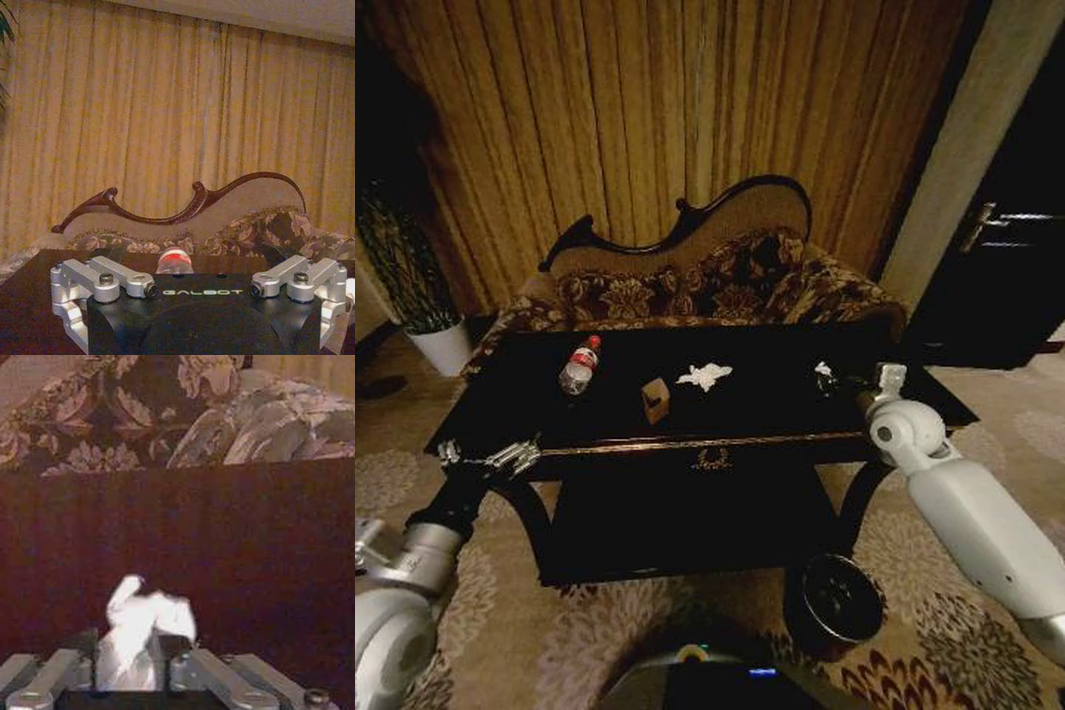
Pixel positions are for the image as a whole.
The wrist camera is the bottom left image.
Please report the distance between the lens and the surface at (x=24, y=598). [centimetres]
29.3cm

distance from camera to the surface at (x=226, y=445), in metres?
1.056m

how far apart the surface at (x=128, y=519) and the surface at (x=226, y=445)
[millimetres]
694mm

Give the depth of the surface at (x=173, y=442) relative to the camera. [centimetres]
137.7cm

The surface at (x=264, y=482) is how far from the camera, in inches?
18.6in

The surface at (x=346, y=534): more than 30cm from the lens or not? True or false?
true

